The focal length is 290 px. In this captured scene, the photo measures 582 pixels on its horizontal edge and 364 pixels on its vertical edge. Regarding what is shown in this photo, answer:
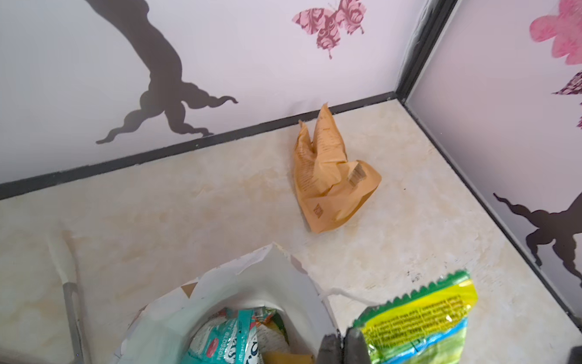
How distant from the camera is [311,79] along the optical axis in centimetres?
69.3

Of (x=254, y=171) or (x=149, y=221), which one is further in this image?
(x=254, y=171)

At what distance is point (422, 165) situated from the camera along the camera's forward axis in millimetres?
670

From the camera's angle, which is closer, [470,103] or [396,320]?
[396,320]

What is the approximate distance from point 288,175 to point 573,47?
0.573 m

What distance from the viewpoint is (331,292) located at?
19.18 inches

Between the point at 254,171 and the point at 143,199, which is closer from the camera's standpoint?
the point at 143,199

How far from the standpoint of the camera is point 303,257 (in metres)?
0.526

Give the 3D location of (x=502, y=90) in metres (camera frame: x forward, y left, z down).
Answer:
(0.576, -0.469, -0.191)

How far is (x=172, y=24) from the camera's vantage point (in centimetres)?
49.3

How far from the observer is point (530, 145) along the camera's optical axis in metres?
0.549

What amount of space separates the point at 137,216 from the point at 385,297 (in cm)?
44.9

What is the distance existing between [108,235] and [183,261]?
0.410ft

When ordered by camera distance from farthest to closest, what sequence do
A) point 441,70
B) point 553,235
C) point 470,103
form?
1. point 441,70
2. point 470,103
3. point 553,235

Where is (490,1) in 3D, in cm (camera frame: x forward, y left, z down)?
(55.7, -42.4, -36.0)

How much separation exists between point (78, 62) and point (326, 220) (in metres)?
0.440

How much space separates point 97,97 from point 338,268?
482 millimetres

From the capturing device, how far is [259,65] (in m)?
0.610

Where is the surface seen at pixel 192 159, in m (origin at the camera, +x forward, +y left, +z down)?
(0.617, 0.187, -0.042)

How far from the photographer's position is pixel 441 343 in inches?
3.49

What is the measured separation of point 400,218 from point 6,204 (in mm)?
674

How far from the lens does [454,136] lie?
72.1cm

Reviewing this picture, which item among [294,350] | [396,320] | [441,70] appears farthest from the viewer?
[441,70]
